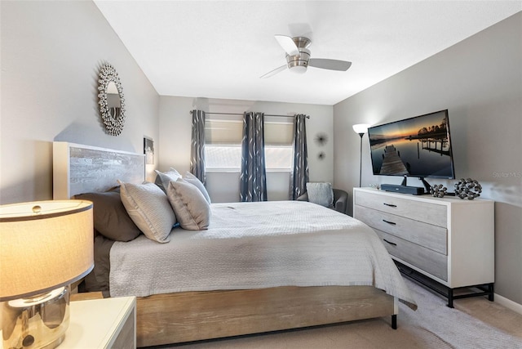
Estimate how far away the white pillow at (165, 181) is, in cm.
221.5
